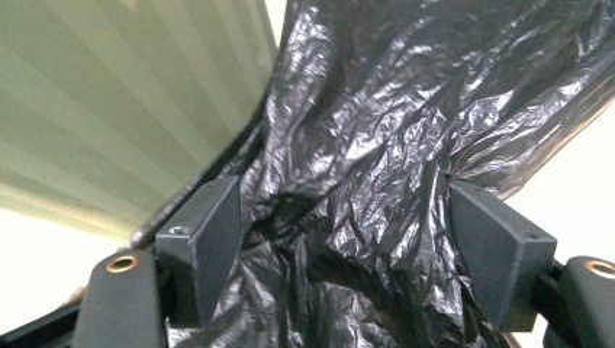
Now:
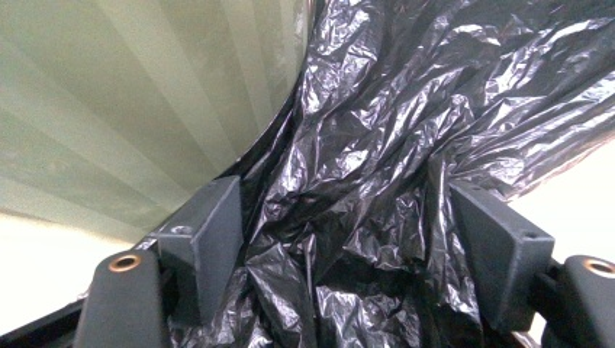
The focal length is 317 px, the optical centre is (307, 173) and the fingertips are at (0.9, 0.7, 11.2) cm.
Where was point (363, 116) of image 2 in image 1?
[330, 126]
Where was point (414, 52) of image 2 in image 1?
[373, 71]
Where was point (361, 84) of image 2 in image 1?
[326, 99]
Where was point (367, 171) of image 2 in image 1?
[337, 174]
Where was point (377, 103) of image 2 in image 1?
[342, 116]
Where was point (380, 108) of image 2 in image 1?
[345, 119]
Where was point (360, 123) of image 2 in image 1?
[327, 132]
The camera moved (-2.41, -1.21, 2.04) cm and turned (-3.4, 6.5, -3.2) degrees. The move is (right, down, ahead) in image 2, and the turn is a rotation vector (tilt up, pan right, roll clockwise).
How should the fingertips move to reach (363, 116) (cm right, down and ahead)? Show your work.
In image 1: (330, 126)
Lens distortion: small
Without the rotation = (330, 126) rotated by (3.4, -6.5, 3.2) degrees = (297, 107)
Parallax in x = 297 - 363 = -66 px
Pixels from centre = 297 - 307 = -10 px
Depth = (focal length * move right - pixels from centre * move ahead) / parallax = (317 * (-2.41) - (-10) * 2.04) / (-66) = (-763.97 - (-20.4)) / (-66) = -743.57 / (-66) = 11.3 cm
Right of the camera = (x - centre x) * depth / focal length = (363 - 307) * 11.3 / 317 = 2.0 cm
Down from the camera = (y - centre y) * depth / focal length = (116 - 173) * 11.3 / 317 = -2.0 cm
From the fingertips = (right, down, depth) - fingertips = (2.0, -2.0, 11.3) - (0.9, 0.7, 11.2) = (1.1, -2.7, 0.1) cm
Would closing now pinch that exact spot? no
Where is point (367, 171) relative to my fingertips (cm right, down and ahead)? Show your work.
In image 1: (337, 174)
Lens distortion: small
Without the rotation = (337, 174) rotated by (3.4, -6.5, 3.2) degrees = (301, 156)
Parallax in x = 301 - 367 = -66 px
Pixels from centre = 301 - 307 = -6 px
Depth = (focal length * move right - pixels from centre * move ahead) / parallax = (317 * (-2.41) - (-6) * 2.04) / (-66) = (-763.97 - (-12.24)) / (-66) = -751.73 / (-66) = 11.4 cm
Right of the camera = (x - centre x) * depth / focal length = (367 - 307) * 11.4 / 317 = 2.2 cm
Down from the camera = (y - centre y) * depth / focal length = (171 - 173) * 11.4 / 317 = -0.1 cm
From the fingertips = (right, down, depth) - fingertips = (2.2, -0.1, 11.4) - (0.9, 0.7, 11.2) = (1.3, -0.8, 0.2) cm
Would closing now pinch that exact spot? yes
